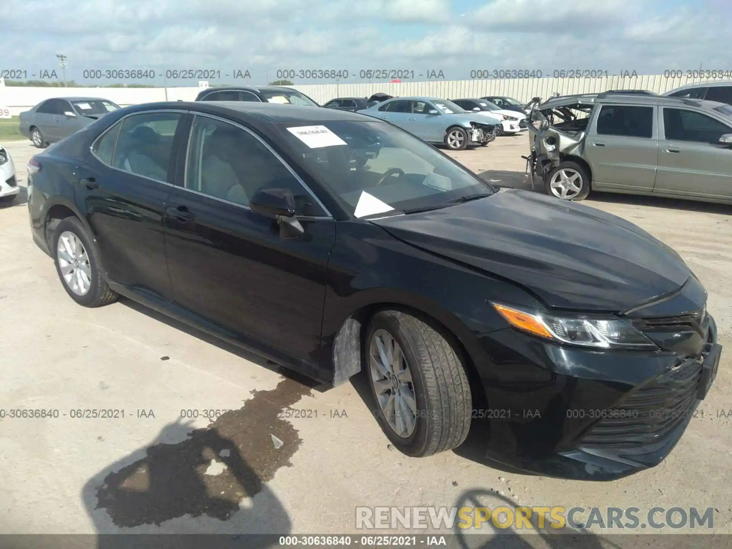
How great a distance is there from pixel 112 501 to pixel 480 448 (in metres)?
1.78

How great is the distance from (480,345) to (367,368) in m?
0.79

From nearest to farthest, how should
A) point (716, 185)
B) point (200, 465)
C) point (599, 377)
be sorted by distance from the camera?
point (599, 377) < point (200, 465) < point (716, 185)

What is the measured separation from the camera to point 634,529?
93.5 inches

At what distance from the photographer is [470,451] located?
112 inches

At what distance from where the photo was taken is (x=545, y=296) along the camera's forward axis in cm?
226

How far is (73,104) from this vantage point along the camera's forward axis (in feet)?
48.8

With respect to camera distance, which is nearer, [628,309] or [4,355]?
[628,309]

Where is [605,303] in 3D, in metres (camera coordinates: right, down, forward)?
(0.98, 0.12, 2.26)

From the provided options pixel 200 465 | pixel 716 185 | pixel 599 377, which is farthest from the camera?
pixel 716 185

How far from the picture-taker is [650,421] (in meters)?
2.33

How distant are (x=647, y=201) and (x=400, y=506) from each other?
8328 millimetres

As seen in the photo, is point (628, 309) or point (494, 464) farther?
point (494, 464)

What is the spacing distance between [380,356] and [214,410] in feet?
3.58

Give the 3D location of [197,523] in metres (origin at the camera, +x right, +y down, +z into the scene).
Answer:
(-0.72, 1.06, 2.36)

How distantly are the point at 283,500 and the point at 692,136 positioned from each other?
8160mm

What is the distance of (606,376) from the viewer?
2.17 meters

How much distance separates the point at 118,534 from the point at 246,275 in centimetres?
139

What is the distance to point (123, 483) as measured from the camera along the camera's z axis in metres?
2.58

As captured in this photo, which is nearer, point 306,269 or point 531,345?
point 531,345

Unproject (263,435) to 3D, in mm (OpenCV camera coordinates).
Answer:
(-549, 862, 2955)

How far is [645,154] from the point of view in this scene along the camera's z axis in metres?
8.34

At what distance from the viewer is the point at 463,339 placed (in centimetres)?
235
